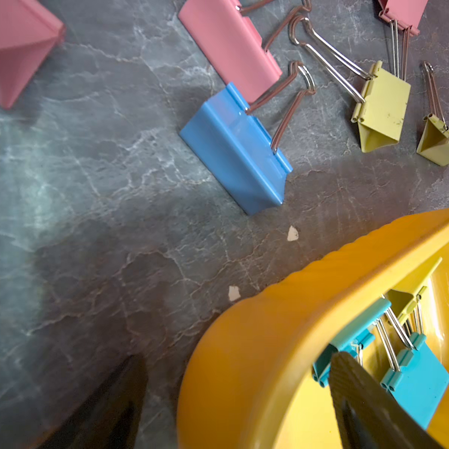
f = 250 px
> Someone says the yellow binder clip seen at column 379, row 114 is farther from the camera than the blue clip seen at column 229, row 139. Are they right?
yes
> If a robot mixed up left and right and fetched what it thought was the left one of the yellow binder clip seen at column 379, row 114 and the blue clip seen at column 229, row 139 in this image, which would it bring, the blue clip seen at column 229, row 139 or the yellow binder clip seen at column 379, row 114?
the yellow binder clip
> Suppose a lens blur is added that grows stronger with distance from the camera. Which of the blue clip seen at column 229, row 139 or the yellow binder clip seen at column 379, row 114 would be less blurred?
the blue clip
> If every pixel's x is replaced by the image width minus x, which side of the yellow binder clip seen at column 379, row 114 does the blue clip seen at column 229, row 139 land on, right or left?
right
